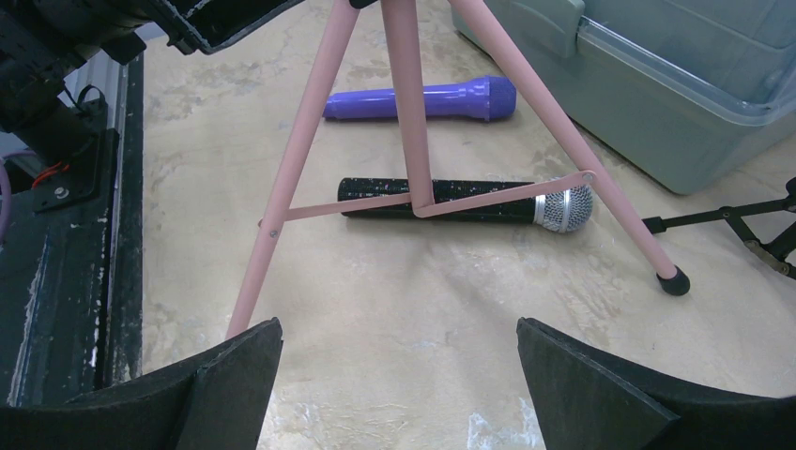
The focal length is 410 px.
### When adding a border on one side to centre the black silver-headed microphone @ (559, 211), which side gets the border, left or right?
right

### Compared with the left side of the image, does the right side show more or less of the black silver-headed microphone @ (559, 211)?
more

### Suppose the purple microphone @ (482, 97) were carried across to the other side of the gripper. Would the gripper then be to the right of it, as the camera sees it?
yes

